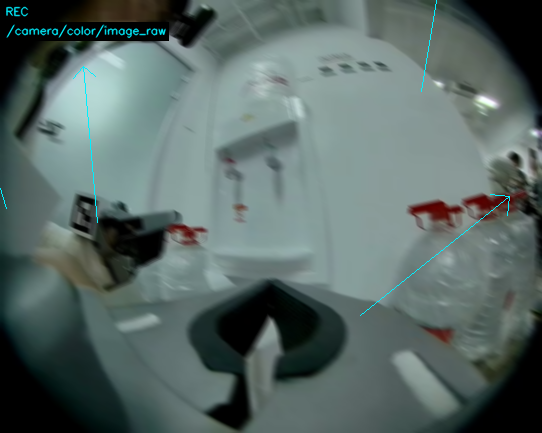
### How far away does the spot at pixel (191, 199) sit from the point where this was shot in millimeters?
830

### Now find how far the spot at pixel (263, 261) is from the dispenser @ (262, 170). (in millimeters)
220

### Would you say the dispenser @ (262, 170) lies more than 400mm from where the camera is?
no

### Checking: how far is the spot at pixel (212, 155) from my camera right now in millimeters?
357

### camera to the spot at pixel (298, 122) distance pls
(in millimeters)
260

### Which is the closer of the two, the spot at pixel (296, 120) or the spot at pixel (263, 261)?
spot at pixel (263, 261)

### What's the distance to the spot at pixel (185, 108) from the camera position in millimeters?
854

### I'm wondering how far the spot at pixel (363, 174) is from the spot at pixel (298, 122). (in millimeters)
360

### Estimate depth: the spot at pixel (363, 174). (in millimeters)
437

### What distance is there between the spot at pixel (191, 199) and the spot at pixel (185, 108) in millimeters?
913

